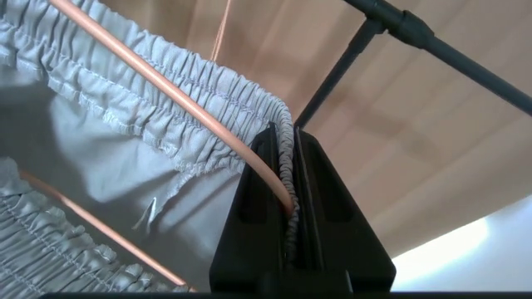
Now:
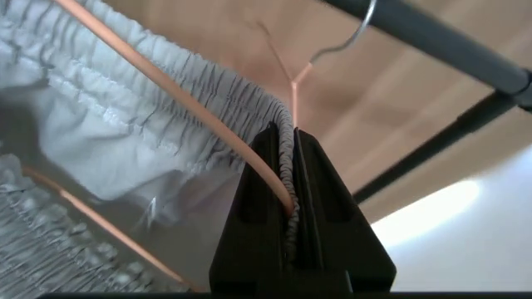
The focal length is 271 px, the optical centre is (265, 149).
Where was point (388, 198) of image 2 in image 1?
[395, 233]
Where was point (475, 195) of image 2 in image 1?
[484, 235]
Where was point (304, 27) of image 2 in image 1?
[296, 21]
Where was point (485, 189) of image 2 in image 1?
[495, 229]
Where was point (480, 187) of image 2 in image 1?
[490, 226]
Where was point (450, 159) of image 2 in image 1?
[456, 189]
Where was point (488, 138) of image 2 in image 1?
[492, 163]
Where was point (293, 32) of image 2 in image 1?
[287, 24]
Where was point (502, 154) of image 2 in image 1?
[515, 189]
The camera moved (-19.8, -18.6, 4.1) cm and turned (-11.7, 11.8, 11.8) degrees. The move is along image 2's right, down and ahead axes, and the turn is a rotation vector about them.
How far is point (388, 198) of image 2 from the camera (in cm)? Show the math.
In image 1: (395, 233)
Lens distortion: small
Corrected for the turn = (395, 233) rotated by (11.7, -11.8, -11.8) degrees = (336, 152)
Disparity in x = 336 - 388 = -52 px
Pixels from centre = 336 - 265 = 71 px
Depth = (focal length × move right - pixels from centre × move ahead) / disparity = (271 × (-19.8) - 71 × 4.1) / (-52) = (-5365.8 - 291.1) / (-52) = -5656.9 / (-52) = 108.8 cm
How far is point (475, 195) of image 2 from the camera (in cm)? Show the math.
In image 1: (484, 235)
Lens distortion: small
Corrected for the turn = (484, 235) rotated by (11.7, -11.8, -11.8) degrees = (406, 136)
Disparity in x = 406 - 475 = -69 px
Pixels from centre = 406 - 265 = 141 px
Depth = (focal length × move right - pixels from centre × move ahead) / disparity = (271 × (-19.8) - 141 × 4.1) / (-69) = (-5365.8 - 578.1) / (-69) = -5943.9 / (-69) = 86.1 cm
